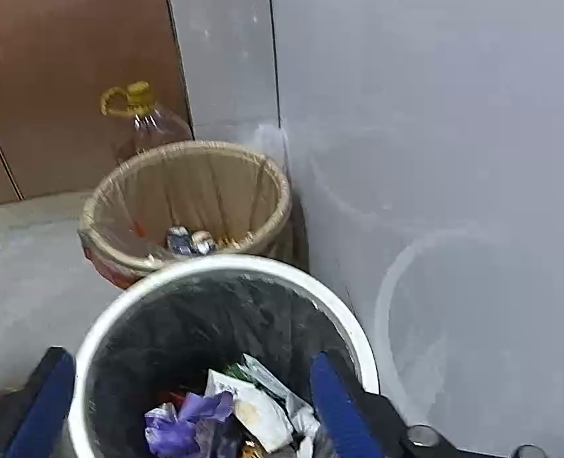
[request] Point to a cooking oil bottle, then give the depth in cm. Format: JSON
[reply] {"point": [145, 122], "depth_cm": 70.0}
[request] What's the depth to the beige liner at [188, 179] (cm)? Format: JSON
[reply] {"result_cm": 66.1}
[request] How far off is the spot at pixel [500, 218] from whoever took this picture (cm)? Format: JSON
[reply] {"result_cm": 14.9}
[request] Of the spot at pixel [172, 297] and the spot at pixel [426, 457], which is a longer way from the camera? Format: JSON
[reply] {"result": "spot at pixel [172, 297]"}
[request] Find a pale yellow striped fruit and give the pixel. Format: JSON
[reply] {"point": null}
